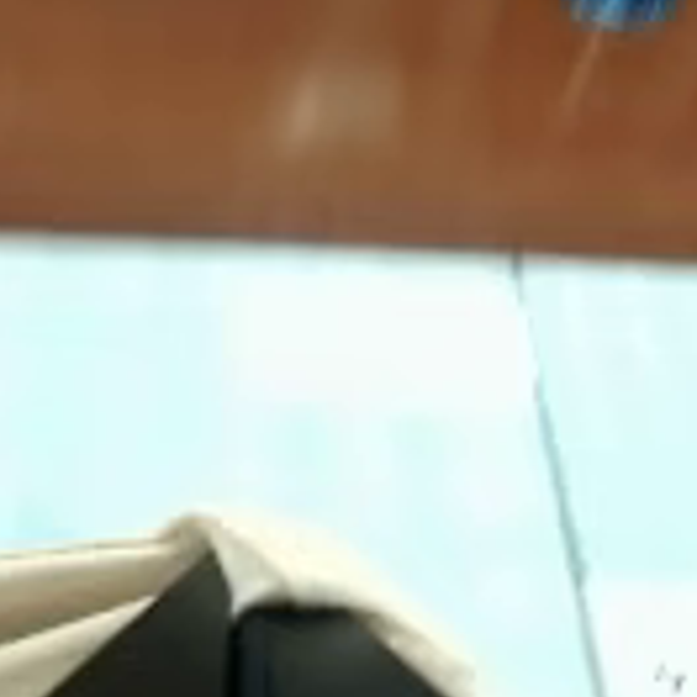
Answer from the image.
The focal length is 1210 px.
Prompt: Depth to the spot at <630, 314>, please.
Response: Approx. 35.4 inches.

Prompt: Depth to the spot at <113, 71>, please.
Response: Approx. 37.3 inches.

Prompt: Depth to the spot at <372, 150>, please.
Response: Approx. 37.3 inches.

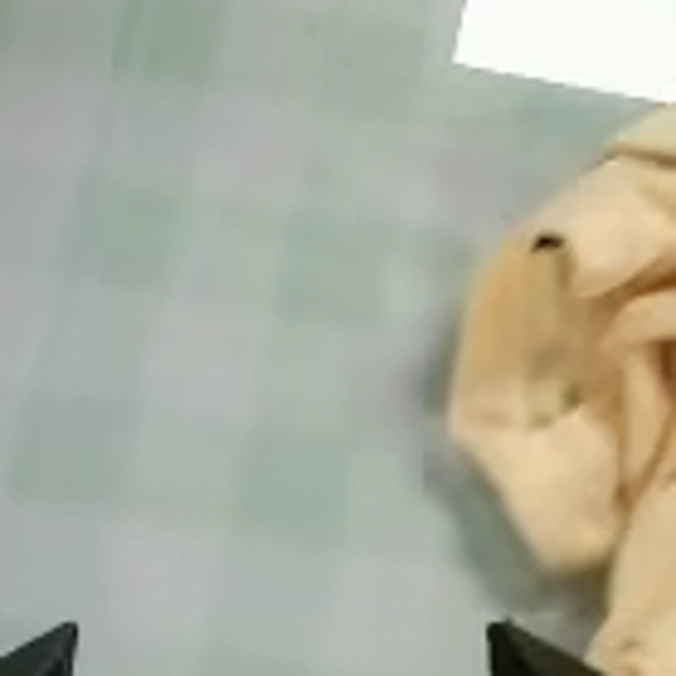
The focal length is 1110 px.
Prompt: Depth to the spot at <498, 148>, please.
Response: Approx. 17.2 inches.

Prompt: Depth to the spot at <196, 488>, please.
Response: Approx. 15.2 inches.

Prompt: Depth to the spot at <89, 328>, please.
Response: Approx. 15.5 inches.

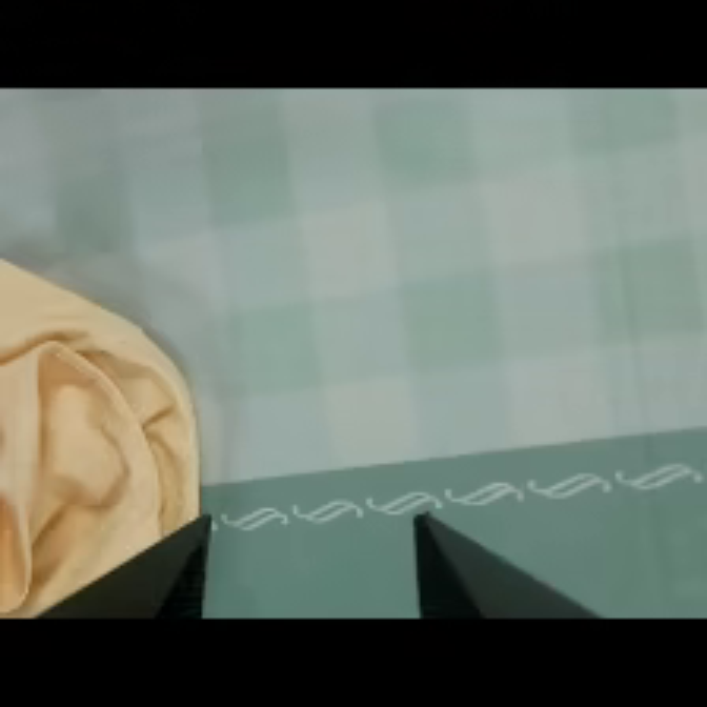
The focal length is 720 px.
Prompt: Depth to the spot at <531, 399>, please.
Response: Approx. 12.5 inches.

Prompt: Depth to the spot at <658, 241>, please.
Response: Approx. 11.9 inches.

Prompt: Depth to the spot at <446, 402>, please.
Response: Approx. 12.9 inches.

